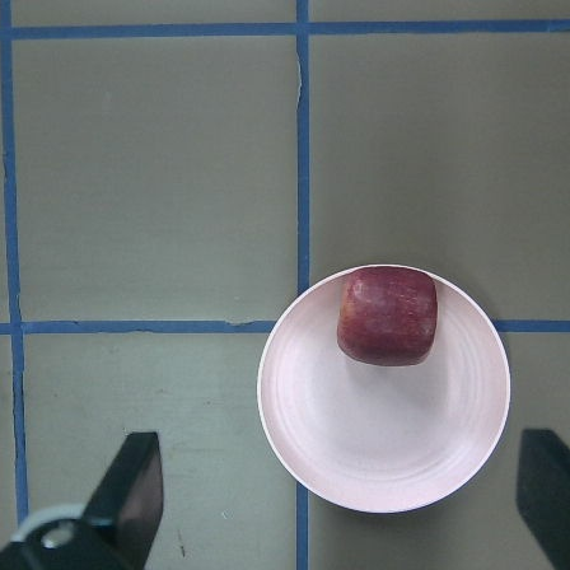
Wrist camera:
How wide should I open the fingers to get around the apple?
approximately 0.065 m
Compute the depth of the apple in camera coordinates.
approximately 0.402 m
Compute the depth of the plate in camera coordinates.
approximately 0.485 m
